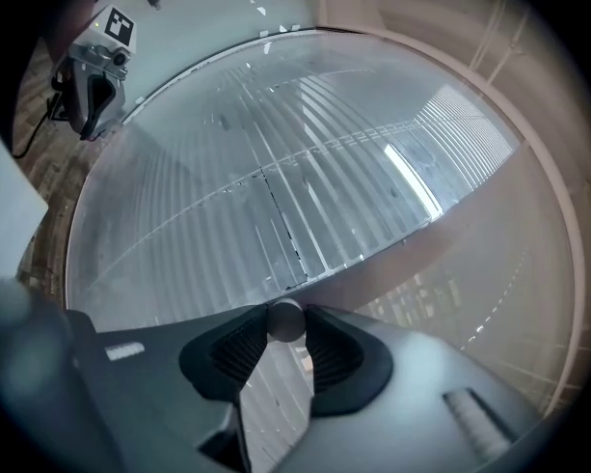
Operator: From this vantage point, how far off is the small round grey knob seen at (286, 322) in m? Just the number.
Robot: 0.098
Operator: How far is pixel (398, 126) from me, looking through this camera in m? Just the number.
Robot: 0.169
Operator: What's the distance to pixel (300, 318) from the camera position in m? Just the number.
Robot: 0.098
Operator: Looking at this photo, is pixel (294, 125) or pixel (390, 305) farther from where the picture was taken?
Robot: pixel (294, 125)
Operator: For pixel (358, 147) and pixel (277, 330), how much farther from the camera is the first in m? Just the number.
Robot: 0.065
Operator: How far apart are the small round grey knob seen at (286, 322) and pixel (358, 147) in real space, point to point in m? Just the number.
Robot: 0.207
